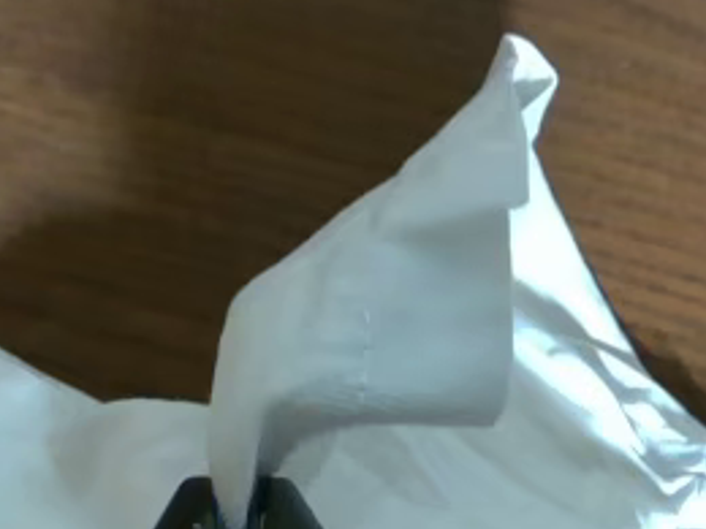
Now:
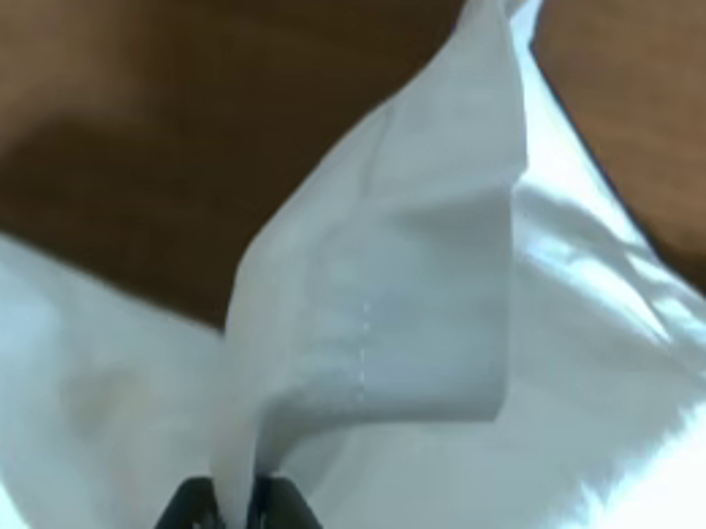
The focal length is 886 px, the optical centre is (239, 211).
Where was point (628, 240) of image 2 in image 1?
[605, 340]
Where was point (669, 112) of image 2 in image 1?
[638, 218]
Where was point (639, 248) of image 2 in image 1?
[616, 348]
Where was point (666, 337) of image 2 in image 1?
[635, 444]
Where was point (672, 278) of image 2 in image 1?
[647, 381]
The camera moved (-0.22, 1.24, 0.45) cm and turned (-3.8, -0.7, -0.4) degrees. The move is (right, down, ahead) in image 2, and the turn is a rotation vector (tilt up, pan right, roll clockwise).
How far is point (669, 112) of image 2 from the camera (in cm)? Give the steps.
Match in image 1: (638, 218)
Lens distortion: small
Without the rotation = (638, 218) rotated by (3.8, 0.7, 0.4) degrees = (652, 162)
Shift in y = 162 − 112 = 50 px
Pixels from centre = 162 − 211 = -49 px
Depth = (focal length × move down − pixels from centre × move ahead) / shift = (886 × 1.24 − (-49) × 0.45) / 50 = (1098.64 − (-22.05)) / 50 = 1120.69 / 50 = 22.4 cm
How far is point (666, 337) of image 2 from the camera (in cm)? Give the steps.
Match in image 1: (635, 444)
Lens distortion: small
Without the rotation = (635, 444) rotated by (3.8, 0.7, 0.4) degrees = (641, 386)
Shift in y = 386 − 337 = 49 px
Pixels from centre = 386 − 211 = 175 px
Depth = (focal length × move down − pixels from centre × move ahead) / shift = (886 × 1.24 − 175 × 0.45) / 49 = (1098.64 − 78.75) / 49 = 1019.89 / 49 = 20.8 cm
